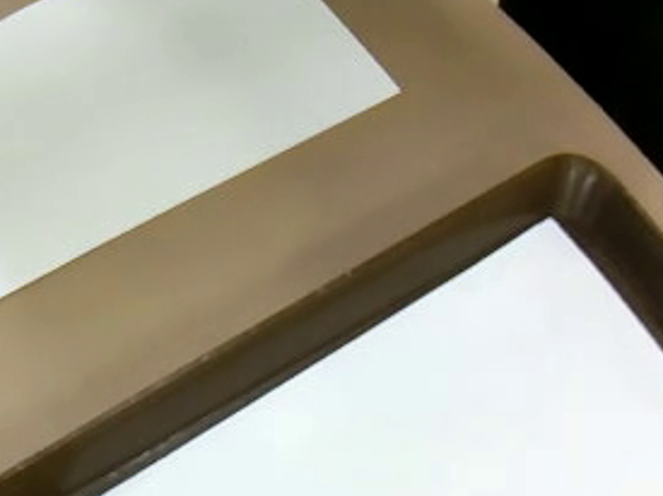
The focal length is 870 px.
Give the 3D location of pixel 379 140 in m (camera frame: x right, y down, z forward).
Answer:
(0.029, -0.063, 0.511)

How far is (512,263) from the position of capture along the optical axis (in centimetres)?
46.3

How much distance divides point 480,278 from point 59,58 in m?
0.307

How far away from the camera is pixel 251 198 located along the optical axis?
1.619 feet

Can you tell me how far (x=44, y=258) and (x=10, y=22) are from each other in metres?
0.201

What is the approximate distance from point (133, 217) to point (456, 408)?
210 mm

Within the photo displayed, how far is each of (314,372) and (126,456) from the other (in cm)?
10.3

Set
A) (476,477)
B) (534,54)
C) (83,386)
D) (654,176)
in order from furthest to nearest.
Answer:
(534,54) > (654,176) > (83,386) > (476,477)

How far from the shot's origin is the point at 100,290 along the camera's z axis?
1.538ft

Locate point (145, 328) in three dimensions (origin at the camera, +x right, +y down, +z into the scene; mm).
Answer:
(-99, 43, 456)

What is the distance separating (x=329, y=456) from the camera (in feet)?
1.360

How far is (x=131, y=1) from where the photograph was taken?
0.576 metres

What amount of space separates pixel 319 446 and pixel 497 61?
0.272 metres

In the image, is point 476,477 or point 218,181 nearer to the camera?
point 476,477

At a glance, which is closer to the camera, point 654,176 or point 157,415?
point 157,415

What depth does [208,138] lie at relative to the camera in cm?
51.6

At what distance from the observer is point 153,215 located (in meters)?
0.491

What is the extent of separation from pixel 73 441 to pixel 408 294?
0.607 ft

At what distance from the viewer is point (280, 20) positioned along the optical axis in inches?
22.05

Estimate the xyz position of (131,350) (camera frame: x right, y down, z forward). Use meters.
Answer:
(-0.106, 0.054, 0.450)

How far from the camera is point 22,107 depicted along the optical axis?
1.755ft

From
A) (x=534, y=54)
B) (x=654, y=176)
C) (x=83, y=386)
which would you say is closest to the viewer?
(x=83, y=386)

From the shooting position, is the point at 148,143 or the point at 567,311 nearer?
the point at 567,311
